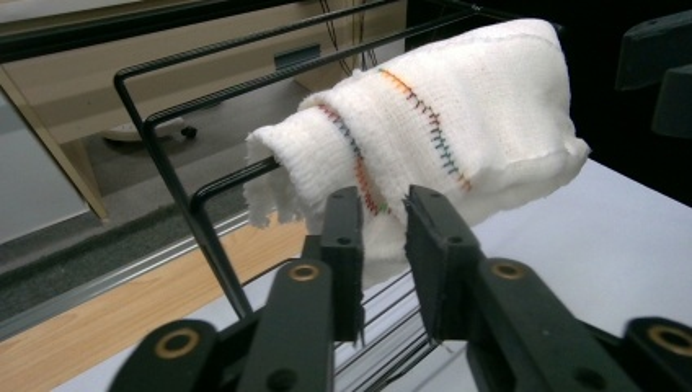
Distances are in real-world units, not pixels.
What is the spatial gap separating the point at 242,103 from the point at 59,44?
1213mm

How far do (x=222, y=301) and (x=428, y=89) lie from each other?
1.084ft

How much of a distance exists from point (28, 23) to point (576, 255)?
4.209 feet

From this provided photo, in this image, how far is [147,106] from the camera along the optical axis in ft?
3.981

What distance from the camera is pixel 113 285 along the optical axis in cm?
110.4

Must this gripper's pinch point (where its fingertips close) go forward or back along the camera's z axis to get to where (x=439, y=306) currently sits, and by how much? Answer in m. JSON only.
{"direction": "back", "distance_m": 0.040}

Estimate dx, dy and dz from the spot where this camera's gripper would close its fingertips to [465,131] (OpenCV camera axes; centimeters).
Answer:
(3.0, -2.9, 0.3)

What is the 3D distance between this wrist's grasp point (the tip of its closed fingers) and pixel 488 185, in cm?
3.9

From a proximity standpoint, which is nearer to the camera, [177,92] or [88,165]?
[177,92]

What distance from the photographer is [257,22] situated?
50.01 inches

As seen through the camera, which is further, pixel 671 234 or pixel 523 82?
pixel 671 234

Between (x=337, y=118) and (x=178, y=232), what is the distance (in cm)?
132.4

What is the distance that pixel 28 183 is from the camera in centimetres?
109.7

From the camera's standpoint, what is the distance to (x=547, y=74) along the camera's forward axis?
0.154 meters

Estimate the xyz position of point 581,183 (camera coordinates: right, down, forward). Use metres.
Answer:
(0.328, -0.017, 0.490)

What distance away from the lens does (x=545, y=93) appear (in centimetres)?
15.1

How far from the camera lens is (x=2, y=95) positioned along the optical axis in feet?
3.128

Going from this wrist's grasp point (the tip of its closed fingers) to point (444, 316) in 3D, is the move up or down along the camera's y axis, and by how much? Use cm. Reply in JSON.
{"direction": "down", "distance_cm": 1.8}

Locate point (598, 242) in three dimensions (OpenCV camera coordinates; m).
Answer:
(0.296, 0.054, 0.413)

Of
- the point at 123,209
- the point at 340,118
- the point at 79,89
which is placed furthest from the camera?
the point at 123,209

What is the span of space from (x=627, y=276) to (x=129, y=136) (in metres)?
1.781

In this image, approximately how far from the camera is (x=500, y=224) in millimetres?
440

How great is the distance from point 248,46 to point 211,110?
68.0cm

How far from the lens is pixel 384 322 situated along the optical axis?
348 mm

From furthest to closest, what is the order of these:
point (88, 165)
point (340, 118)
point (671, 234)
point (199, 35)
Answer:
point (88, 165), point (199, 35), point (671, 234), point (340, 118)

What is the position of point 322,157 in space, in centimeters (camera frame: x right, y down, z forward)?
(-0.7, -1.0, 9.7)

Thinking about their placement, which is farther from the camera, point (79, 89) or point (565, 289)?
point (79, 89)
